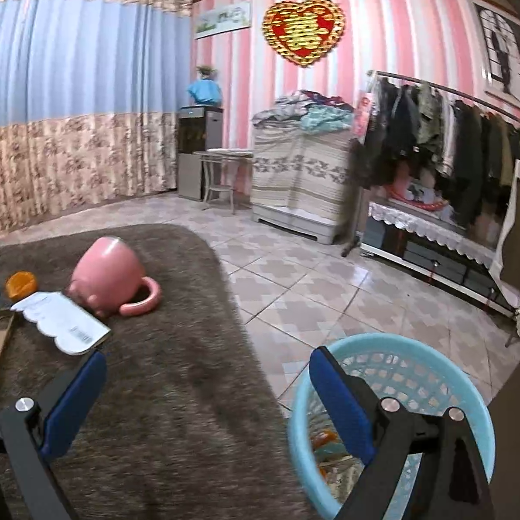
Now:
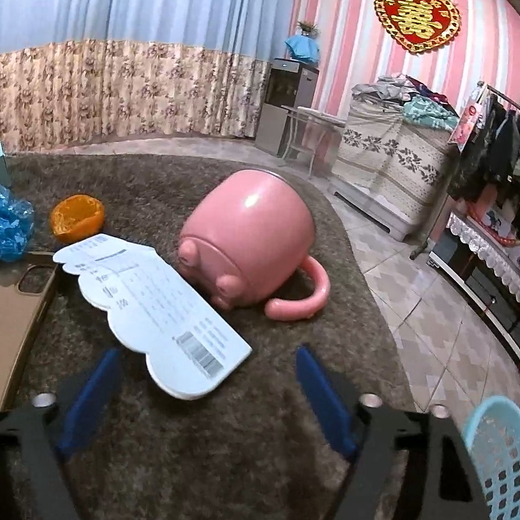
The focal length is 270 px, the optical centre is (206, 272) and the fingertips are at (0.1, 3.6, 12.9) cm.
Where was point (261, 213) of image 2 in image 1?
[106, 260]
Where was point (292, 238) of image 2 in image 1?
[123, 269]
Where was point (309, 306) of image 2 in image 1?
[143, 304]
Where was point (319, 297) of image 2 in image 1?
[150, 299]
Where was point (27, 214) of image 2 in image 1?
out of view
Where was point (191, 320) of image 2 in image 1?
[77, 321]
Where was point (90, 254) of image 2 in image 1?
[29, 302]
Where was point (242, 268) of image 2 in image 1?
[99, 290]
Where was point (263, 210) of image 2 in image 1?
[107, 258]
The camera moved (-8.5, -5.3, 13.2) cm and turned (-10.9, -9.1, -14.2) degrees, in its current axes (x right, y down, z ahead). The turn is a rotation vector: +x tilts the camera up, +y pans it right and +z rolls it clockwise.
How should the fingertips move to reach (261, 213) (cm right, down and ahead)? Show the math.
Match in image 1: (106, 260)
Lens distortion: too large to triangulate
Depth by eye ≈ 14.7 cm
Right of the camera = (x − centre x) × depth ÷ focal length = (261 − 206) × 14.7 ÷ 270 = 3.0 cm
Down from the camera = (y − centre y) × depth ÷ focal length = (213 − 272) × 14.7 ÷ 270 = -3.2 cm
Offset = (right, down, depth) − fingertips = (3.0, -3.2, 14.7) − (0.1, 3.6, 12.9) = (2.9, -6.8, 1.8) cm
Would the fingertips close on that exact spot? no
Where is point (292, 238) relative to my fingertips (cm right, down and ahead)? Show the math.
Match in image 1: (123, 269)
Lens distortion: too large to triangulate
Depth by eye ≈ 15.3 cm
Right of the camera ≈ 5.1 cm
Down from the camera ≈ -2.0 cm
Offset = (right, down, depth) − fingertips = (5.1, -2.0, 15.3) − (0.1, 3.6, 12.9) = (5.0, -5.6, 2.4) cm
Would the fingertips close on that exact spot? no
